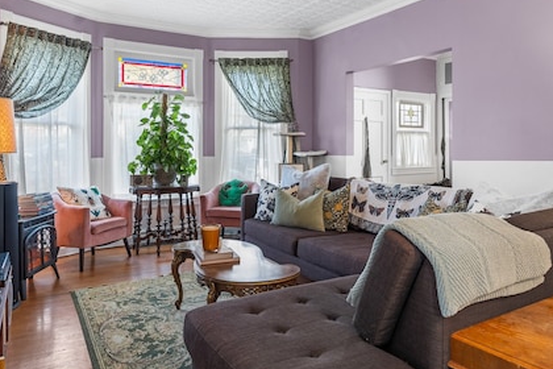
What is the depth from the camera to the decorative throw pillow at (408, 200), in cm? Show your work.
Edge pixels: (389, 218), (431, 188)
Real size parallel to the image plane ≈ 41.2 cm
Apparent size = sqrt((431 - 389)^2 + (218 - 188)^2) = 52 px
Focal length ≈ 430 px
Distance from the camera = focal length * real size / apparent size = 430 * 41.2 / 52 = 340.7 cm
